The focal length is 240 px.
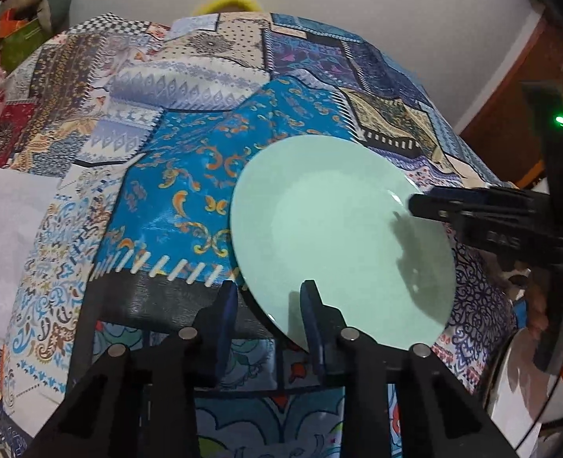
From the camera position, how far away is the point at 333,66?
1.207 feet

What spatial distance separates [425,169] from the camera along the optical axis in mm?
218

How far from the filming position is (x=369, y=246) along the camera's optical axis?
16.1 centimetres

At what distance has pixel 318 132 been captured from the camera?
0.692 feet

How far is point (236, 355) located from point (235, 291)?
0.106ft

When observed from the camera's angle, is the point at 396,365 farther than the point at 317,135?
No

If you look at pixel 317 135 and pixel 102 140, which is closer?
pixel 317 135

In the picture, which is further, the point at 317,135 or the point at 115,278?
the point at 317,135

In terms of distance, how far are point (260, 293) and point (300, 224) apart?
0.056m

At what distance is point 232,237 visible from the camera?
0.123 metres

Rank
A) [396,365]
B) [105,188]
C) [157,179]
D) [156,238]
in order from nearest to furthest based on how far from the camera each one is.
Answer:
[396,365] < [156,238] < [157,179] < [105,188]

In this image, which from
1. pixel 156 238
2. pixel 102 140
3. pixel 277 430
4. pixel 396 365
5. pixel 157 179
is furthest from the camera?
pixel 102 140

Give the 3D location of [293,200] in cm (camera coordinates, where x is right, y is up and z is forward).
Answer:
(0.8, 1.8, 15.8)

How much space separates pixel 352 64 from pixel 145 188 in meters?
0.497

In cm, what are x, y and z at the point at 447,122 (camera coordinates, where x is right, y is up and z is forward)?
(38.7, 24.3, 42.3)

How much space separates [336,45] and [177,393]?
65.1cm

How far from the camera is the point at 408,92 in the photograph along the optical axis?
1.323 ft

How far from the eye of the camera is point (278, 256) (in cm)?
13.4

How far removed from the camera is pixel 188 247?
0.121 meters

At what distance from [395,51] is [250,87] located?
1.433 meters

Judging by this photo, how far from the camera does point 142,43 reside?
36.8cm

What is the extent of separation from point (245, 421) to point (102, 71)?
0.650m

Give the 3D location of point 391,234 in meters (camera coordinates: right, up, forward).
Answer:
(0.084, -0.004, 0.171)
